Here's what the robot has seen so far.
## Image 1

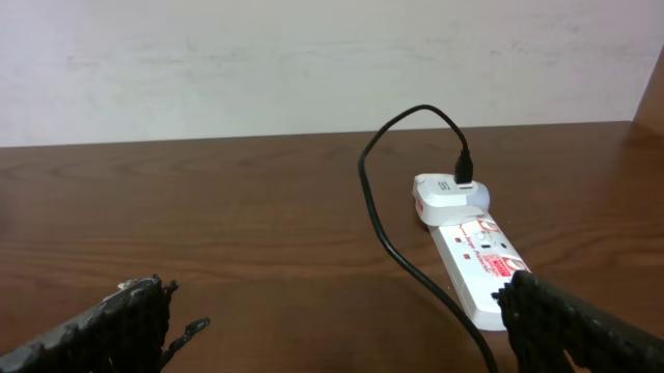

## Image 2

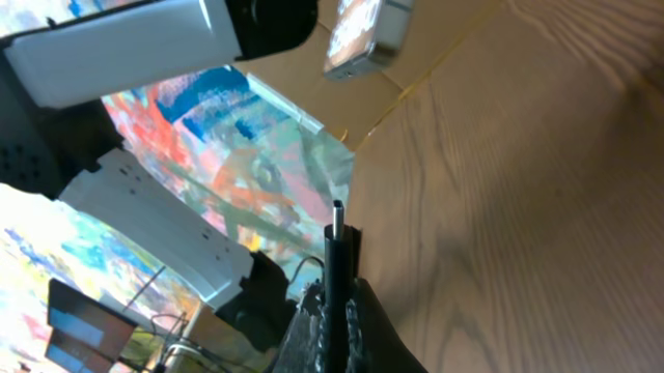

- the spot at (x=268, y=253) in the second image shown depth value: 123.9 centimeters.
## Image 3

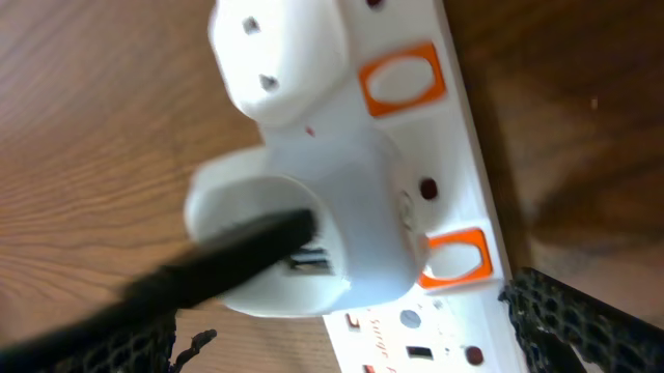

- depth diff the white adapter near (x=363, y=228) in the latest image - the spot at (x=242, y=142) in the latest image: -8.7 centimeters.
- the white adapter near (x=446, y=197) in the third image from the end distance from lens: 33.4 centimeters.
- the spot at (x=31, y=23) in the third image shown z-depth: 22.7 centimeters.
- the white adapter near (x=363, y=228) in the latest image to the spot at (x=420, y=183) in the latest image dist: 3.1 centimeters.
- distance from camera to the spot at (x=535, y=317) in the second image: 25.0 centimeters.
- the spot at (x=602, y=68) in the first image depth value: 56.7 centimeters.
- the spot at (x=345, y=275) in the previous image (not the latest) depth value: 8.5 centimeters.
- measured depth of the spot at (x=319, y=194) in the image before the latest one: 103.6 centimeters.
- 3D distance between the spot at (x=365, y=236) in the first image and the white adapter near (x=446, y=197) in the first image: 9.3 centimeters.
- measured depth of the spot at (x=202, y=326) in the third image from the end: 27.7 centimeters.
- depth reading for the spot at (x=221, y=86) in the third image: 15.9 centimeters.
